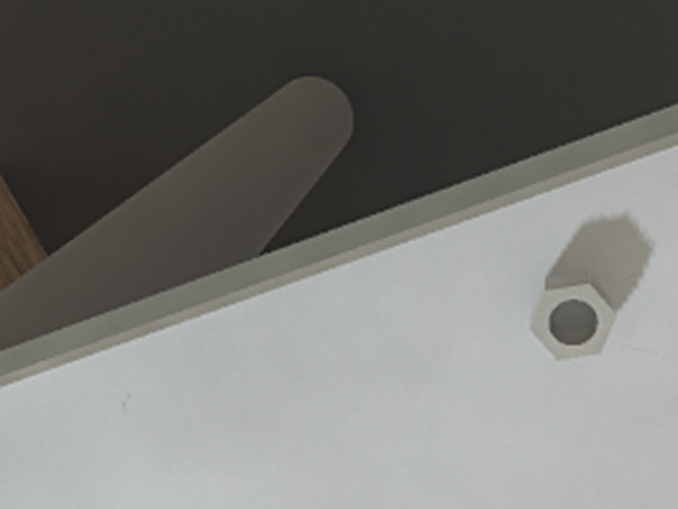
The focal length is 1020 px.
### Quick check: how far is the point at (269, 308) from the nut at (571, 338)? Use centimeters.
6.7 cm

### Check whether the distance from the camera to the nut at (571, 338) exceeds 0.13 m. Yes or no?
yes

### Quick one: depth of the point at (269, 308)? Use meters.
Around 0.230 m.

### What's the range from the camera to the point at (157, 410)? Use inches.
The depth is 9.6 in.

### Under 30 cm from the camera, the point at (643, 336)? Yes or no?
yes

